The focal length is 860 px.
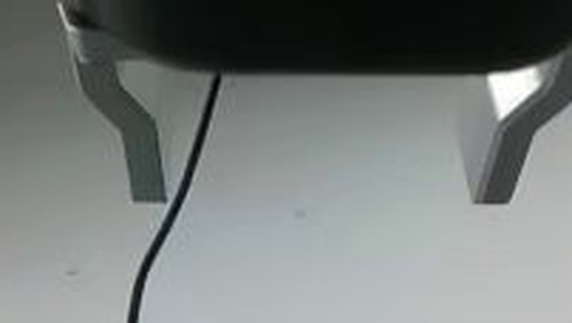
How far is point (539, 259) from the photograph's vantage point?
1368 mm

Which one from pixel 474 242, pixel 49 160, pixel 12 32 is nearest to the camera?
pixel 474 242

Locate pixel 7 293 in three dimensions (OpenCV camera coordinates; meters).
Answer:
(-0.433, 0.204, 1.330)

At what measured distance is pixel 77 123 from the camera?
170.4cm

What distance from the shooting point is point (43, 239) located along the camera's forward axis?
4.690 ft

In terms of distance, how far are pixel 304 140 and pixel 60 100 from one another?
52.9 cm

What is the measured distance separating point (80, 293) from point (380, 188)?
54.5 centimetres

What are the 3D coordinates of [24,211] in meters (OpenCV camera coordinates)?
(-0.457, 0.086, 1.490)

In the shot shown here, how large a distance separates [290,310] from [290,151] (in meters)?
0.405

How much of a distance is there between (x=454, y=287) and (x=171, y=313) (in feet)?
1.411

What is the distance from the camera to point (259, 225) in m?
1.446

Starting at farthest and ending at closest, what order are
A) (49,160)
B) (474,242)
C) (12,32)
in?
1. (12,32)
2. (49,160)
3. (474,242)

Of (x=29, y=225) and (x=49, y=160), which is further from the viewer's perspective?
(x=49, y=160)

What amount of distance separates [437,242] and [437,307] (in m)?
0.143

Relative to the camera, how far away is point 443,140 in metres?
1.634

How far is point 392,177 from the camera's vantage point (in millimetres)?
1545

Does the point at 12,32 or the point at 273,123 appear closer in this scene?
the point at 273,123

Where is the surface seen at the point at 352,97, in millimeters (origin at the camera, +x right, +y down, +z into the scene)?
(136, -131, 1765)

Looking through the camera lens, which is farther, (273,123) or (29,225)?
(273,123)

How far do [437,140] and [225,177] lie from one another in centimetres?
41.0

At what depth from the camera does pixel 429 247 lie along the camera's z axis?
139.5 centimetres

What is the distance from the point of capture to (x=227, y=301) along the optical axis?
1.306 meters

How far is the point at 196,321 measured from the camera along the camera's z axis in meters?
1.274
